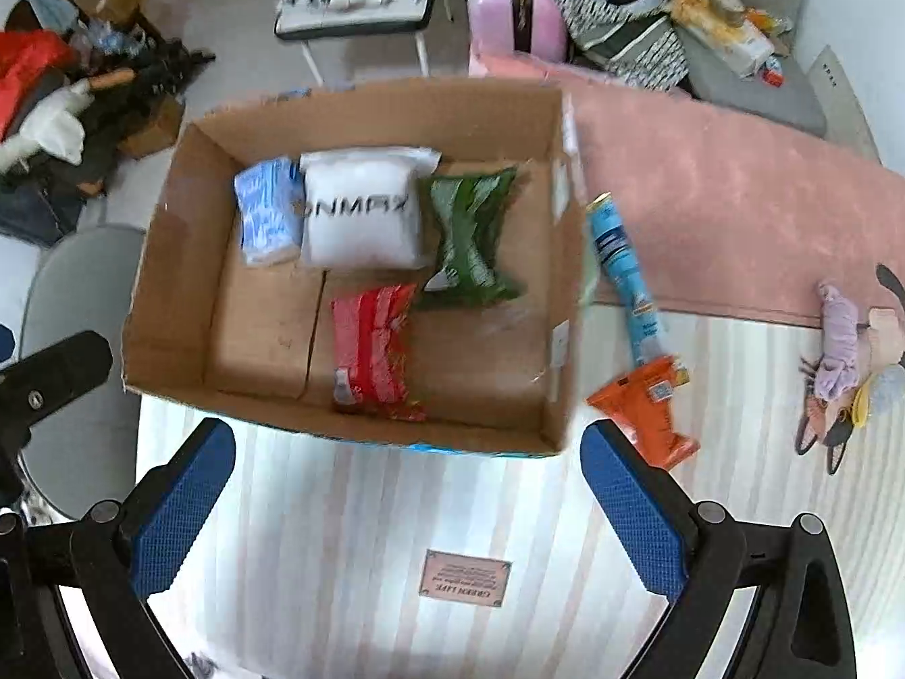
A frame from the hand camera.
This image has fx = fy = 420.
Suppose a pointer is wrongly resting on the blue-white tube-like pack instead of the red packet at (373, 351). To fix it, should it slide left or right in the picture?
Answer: left
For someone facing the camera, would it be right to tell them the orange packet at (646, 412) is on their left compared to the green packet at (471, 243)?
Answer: yes
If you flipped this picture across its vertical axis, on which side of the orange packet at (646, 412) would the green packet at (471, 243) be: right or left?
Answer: right
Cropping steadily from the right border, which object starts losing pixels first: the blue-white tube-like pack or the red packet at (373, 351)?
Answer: the blue-white tube-like pack
